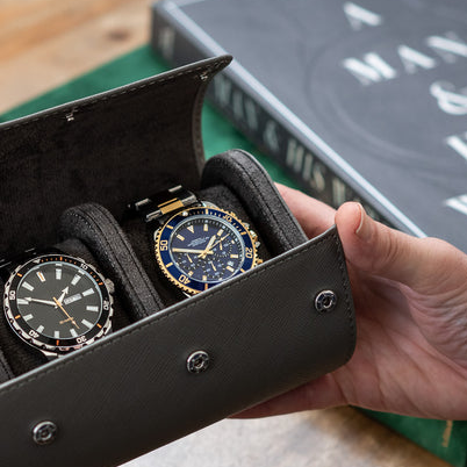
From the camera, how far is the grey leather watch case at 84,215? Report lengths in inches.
25.3 in
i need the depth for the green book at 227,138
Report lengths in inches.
30.7 in
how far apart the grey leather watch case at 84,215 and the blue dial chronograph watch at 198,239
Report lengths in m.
0.044 m
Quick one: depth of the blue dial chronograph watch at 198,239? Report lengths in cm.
64.5 cm
